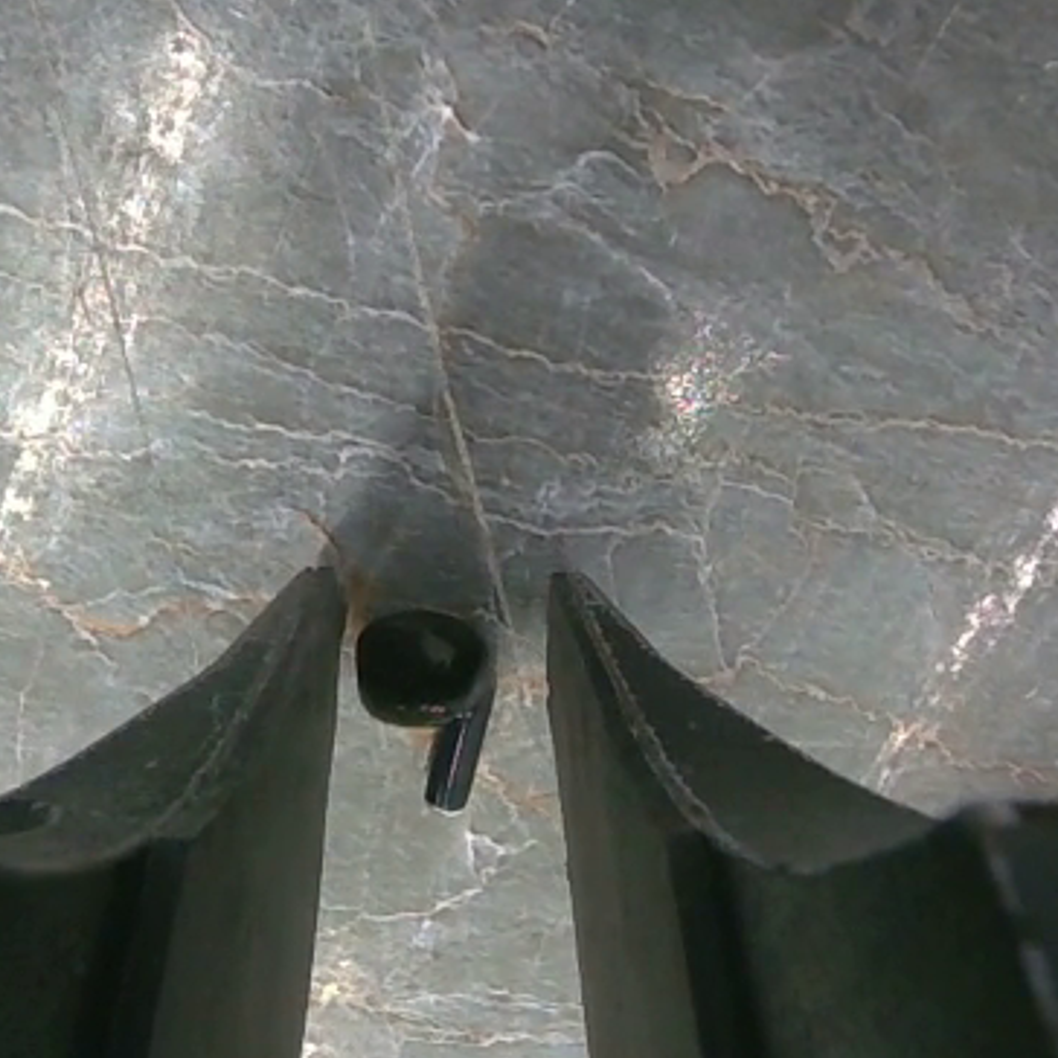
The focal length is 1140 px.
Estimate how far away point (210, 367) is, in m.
0.144
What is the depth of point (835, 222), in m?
0.137
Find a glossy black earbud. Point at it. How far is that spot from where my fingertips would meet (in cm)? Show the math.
Where the fingertips would meet: at (442, 600), depth ≈ 14.9 cm
Glossy black earbud: at (425, 664), depth ≈ 14.9 cm
Forward = object depth − fingertip depth = 14.9 − 14.9 = 0.0 cm
Right of the fingertips ≈ -0.2 cm
Down from the fingertips ≈ 0.8 cm
Total distance = √(forward² + right² + down²) = √(0.0² + (-0.2)² + 0.8²) = 0.8 cm
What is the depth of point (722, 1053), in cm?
6.1
